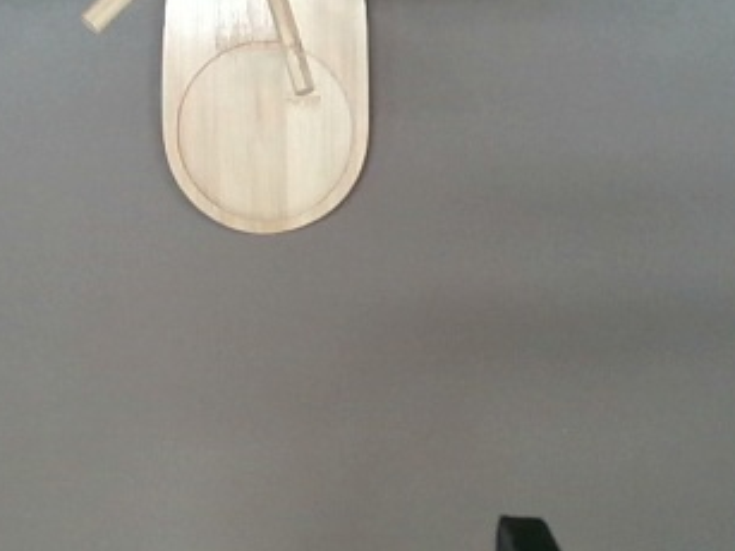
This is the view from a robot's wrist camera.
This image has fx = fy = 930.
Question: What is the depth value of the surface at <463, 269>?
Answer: 651mm

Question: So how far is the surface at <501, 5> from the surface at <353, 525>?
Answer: 380mm

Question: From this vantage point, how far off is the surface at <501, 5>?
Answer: 615mm

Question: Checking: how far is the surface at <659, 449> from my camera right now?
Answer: 691mm

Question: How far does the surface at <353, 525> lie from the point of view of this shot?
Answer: 687mm

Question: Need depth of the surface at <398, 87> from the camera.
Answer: 621mm

